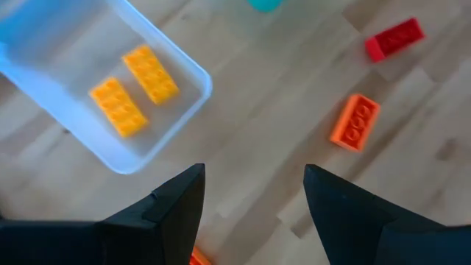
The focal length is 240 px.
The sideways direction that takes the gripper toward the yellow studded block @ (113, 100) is left.
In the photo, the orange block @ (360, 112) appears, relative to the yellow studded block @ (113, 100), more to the right.
